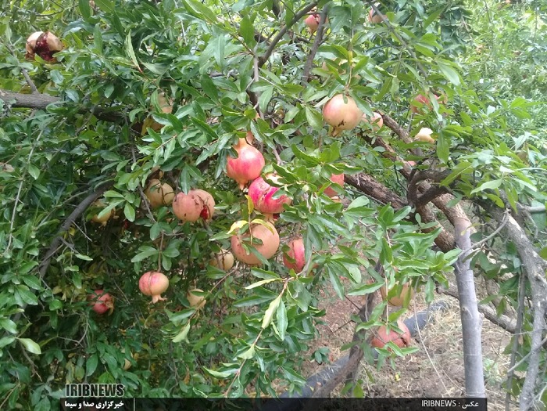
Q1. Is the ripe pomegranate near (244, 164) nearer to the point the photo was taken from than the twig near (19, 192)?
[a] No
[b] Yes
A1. [b] Yes

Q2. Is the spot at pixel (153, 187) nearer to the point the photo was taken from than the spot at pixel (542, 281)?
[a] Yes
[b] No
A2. [b] No

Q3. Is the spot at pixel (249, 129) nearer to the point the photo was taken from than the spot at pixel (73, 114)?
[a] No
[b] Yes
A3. [b] Yes

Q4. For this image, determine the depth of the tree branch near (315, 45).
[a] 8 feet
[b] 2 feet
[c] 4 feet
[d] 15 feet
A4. [c] 4 feet

